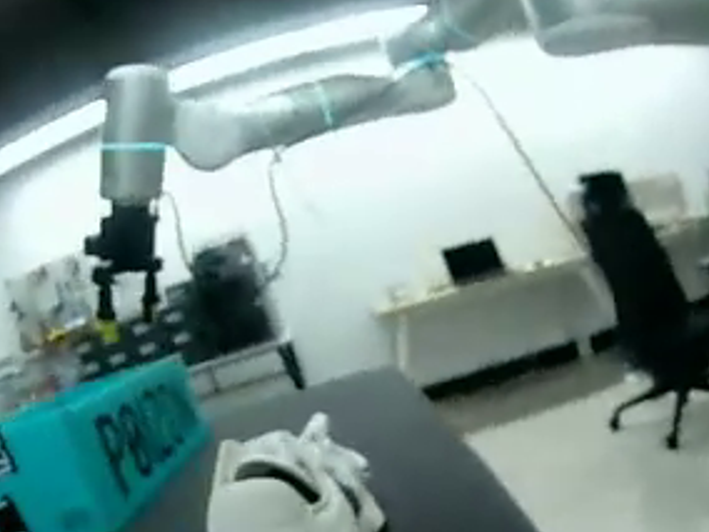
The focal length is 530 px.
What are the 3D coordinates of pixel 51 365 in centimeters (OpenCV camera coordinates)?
(-210.9, 60.8, 317.9)

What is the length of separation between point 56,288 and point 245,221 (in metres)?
1.481

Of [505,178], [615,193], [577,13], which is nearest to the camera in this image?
[577,13]

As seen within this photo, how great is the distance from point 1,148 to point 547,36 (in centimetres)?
349.4

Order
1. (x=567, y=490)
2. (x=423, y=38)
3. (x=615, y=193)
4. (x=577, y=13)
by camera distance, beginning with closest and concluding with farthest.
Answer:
(x=577, y=13) → (x=423, y=38) → (x=567, y=490) → (x=615, y=193)

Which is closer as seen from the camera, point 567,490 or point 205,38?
point 567,490

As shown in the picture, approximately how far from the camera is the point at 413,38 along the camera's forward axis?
2.646ft

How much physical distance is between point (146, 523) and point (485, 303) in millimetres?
3128

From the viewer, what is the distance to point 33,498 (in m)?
0.497

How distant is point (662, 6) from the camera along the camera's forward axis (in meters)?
0.486

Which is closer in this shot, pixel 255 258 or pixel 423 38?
pixel 423 38

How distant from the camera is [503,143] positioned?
340.9cm

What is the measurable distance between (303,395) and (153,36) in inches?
117.44

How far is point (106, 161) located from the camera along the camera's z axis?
2.143ft

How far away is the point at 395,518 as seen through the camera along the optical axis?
15.66 inches

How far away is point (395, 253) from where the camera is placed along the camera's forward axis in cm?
334.2

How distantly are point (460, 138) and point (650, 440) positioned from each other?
226.6cm

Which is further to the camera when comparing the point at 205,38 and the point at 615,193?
the point at 205,38

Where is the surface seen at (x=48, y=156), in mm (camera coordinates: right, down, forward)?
(-2264, -905, 3423)

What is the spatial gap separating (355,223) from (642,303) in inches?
75.81

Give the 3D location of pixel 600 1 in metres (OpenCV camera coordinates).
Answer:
(0.255, -0.297, 0.475)

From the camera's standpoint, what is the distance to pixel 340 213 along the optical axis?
336.2 centimetres

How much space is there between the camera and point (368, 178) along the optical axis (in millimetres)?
3381
